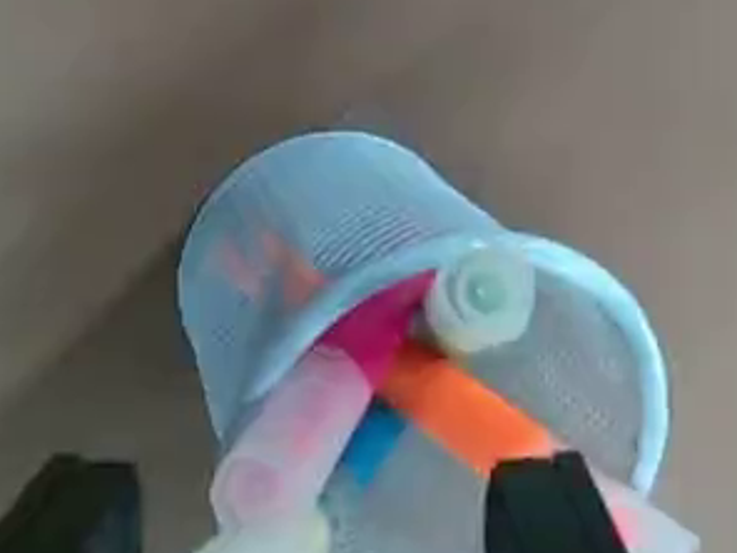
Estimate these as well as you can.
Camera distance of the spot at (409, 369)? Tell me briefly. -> The camera sees the spot at (409, 369) at a depth of 8.3 inches.
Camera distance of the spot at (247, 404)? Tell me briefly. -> The camera sees the spot at (247, 404) at a depth of 6.6 inches.
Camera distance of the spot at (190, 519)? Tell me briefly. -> The camera sees the spot at (190, 519) at a depth of 11.1 inches.
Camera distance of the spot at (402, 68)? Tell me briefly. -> The camera sees the spot at (402, 68) at a depth of 10.0 inches.
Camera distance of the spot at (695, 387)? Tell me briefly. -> The camera sees the spot at (695, 387) at a depth of 12.7 inches.
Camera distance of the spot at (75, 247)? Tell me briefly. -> The camera sees the spot at (75, 247) at a depth of 9.6 inches.
